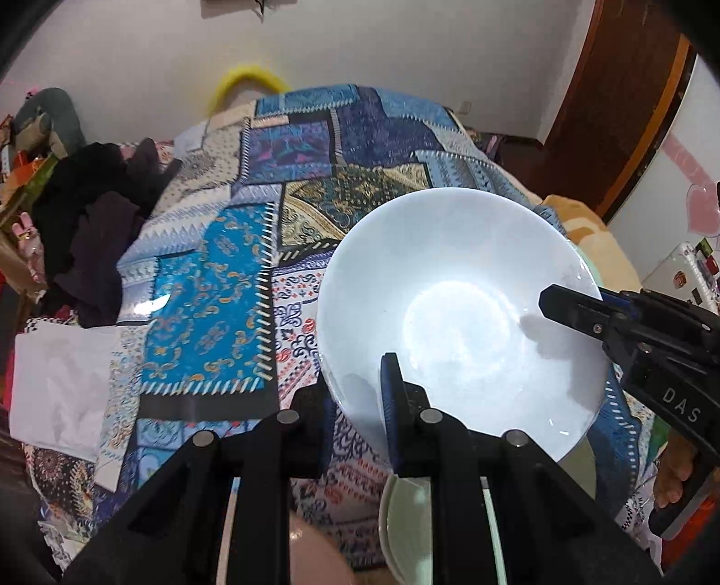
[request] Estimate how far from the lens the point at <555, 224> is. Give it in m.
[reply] 0.34 m
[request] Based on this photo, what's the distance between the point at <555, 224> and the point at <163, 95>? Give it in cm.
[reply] 149 cm
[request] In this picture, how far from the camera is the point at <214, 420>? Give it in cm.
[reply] 21 cm
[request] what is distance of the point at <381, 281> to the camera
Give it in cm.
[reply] 13 cm
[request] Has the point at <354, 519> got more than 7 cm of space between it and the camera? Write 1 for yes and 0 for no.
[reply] 1
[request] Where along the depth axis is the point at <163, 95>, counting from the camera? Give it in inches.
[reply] 31 in
